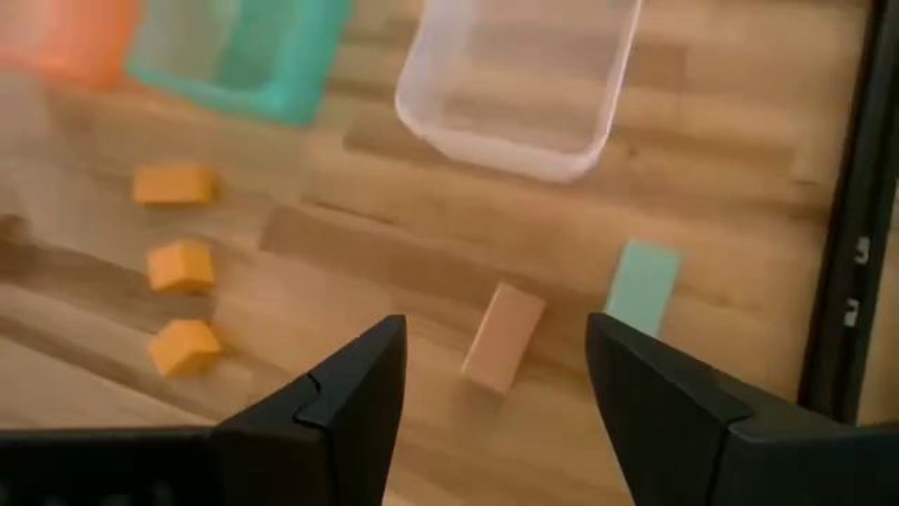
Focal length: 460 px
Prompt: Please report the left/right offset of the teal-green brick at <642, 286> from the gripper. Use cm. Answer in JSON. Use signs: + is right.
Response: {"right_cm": 9.6}

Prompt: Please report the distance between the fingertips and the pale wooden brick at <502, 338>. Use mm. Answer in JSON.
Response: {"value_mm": 178}

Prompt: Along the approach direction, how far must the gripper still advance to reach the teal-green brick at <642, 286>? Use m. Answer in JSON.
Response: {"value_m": 0.146}

